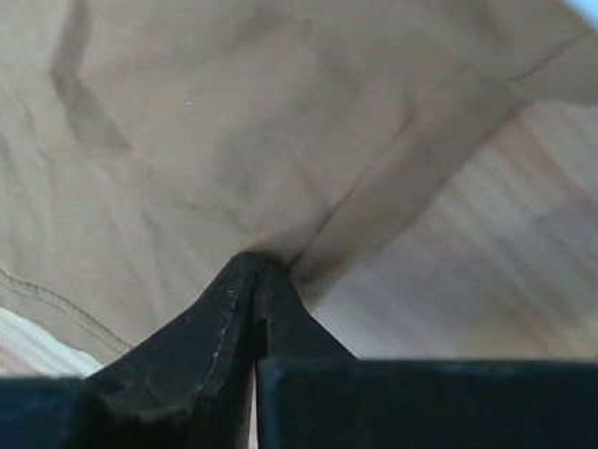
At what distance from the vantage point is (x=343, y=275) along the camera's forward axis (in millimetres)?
144

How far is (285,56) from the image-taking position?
112 mm

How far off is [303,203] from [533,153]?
0.153 ft

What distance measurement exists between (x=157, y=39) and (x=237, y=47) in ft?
0.053

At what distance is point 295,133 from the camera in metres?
0.122

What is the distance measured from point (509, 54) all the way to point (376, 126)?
27 mm

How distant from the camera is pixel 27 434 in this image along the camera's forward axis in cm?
3.2

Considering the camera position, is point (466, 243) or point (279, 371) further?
point (466, 243)

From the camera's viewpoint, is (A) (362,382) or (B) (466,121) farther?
(B) (466,121)

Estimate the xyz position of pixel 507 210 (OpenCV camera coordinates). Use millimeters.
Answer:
(41, -3, 121)

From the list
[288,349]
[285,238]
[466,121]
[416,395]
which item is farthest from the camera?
[285,238]

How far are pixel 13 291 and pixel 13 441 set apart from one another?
6.75 inches

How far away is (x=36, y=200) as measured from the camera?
0.158m

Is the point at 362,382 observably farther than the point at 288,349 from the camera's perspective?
No

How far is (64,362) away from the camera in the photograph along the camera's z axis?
0.210 metres

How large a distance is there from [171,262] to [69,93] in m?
0.049

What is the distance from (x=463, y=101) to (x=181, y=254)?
0.262 feet

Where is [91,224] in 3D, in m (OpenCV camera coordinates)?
(-0.054, 0.000, 0.157)

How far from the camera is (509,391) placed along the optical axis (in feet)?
0.111

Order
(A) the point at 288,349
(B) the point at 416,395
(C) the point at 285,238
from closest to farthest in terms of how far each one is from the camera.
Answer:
(B) the point at 416,395 < (A) the point at 288,349 < (C) the point at 285,238

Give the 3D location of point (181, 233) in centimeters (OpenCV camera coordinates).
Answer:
(-2.9, 0.2, 14.9)

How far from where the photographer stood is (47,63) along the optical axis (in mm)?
128

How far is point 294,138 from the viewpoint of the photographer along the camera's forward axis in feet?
0.403
